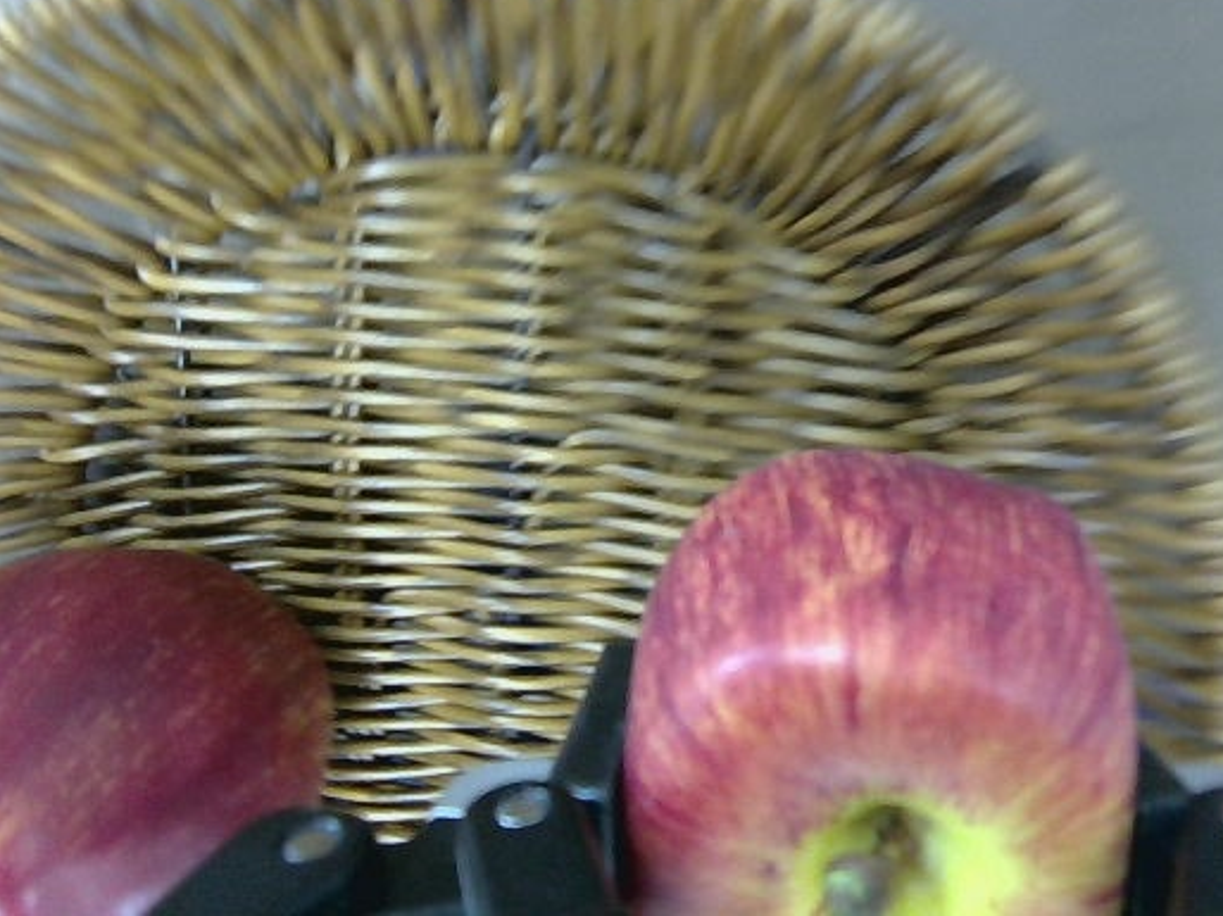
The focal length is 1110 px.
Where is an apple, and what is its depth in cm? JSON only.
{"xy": [886, 688], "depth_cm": 10.7}
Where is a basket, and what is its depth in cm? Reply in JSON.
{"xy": [555, 322], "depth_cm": 20.2}
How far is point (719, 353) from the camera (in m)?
0.203
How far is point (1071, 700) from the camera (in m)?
0.109
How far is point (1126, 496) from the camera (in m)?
0.193
